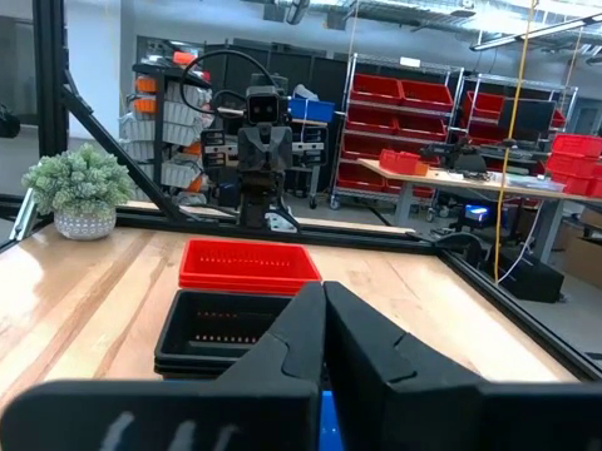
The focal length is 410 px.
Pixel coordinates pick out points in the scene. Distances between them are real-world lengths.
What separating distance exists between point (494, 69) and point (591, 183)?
285.5 centimetres

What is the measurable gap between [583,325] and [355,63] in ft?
10.55

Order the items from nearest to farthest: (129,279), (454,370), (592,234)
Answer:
(454,370) < (129,279) < (592,234)

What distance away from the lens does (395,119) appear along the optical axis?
4492mm

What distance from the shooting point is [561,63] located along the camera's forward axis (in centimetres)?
494.4

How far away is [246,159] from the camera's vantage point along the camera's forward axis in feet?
1.85

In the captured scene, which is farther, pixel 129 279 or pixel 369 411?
pixel 129 279

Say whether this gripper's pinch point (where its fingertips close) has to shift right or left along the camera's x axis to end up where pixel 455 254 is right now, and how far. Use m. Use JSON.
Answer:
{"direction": "right", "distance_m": 0.285}

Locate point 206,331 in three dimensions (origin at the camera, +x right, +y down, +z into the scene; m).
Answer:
(-0.092, 0.103, 0.393)

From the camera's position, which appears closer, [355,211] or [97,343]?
[97,343]

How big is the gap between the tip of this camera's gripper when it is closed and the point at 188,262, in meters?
0.35

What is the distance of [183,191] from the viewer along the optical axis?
2.86 meters

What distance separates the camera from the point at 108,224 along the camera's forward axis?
638 millimetres

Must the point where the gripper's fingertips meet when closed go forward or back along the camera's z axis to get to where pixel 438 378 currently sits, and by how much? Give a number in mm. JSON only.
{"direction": "back", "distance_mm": 50}

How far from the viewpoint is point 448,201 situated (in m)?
4.32

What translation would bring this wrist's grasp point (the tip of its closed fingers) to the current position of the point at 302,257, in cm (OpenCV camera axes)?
(-0.5, 2.0, 39.0)

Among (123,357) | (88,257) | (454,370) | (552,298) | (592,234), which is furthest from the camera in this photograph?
(592,234)

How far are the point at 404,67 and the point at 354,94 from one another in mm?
728

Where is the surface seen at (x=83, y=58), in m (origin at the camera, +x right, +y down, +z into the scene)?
(-2.434, -1.870, 4.447)

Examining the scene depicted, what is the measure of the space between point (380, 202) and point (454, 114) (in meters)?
1.29

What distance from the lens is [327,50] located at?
4.76 meters

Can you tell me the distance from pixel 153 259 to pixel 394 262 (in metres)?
0.41

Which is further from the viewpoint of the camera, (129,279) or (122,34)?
(122,34)

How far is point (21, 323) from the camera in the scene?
0.40 meters

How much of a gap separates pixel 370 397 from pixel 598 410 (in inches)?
1.39

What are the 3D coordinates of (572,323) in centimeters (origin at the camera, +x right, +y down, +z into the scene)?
(170.7, 62.1, 262.0)

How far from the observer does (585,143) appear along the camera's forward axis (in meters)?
2.60
